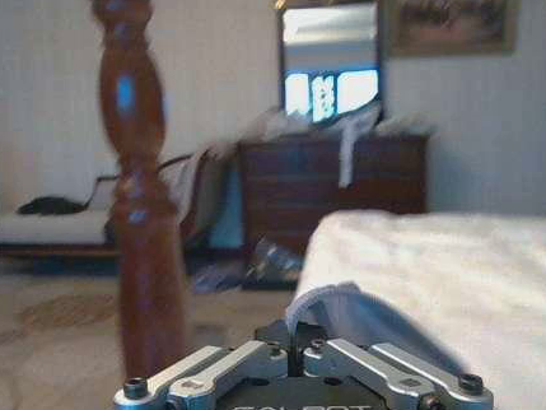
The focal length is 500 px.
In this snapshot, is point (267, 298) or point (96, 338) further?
point (267, 298)

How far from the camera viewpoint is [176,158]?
146.63 inches

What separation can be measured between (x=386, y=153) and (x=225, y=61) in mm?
1356

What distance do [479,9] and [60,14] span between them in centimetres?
296.3

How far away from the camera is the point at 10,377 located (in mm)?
1928

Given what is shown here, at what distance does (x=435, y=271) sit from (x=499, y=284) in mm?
138

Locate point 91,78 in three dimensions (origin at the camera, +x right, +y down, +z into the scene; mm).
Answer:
(-1368, -950, 3747)

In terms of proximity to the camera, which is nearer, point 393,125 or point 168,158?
point 393,125

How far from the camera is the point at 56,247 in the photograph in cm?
316.9

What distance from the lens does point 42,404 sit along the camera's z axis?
172.8 centimetres

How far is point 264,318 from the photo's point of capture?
8.262 ft

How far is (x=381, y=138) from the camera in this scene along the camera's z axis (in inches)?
120.40

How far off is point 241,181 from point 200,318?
3.314ft

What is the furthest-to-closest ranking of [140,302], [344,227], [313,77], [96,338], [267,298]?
[313,77], [267,298], [96,338], [344,227], [140,302]

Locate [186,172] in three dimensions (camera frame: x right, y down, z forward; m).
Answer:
(-0.521, -0.193, 3.008)

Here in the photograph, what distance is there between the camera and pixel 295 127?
10.489ft

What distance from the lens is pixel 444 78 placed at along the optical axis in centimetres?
342.4

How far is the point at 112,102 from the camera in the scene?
0.585 metres

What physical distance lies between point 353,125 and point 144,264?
2.589 meters

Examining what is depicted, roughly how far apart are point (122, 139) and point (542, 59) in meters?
3.461

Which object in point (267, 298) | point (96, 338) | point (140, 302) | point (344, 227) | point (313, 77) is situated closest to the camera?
point (140, 302)

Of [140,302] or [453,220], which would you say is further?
[453,220]

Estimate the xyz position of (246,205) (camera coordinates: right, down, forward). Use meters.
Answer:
(-0.174, 0.006, 3.238)
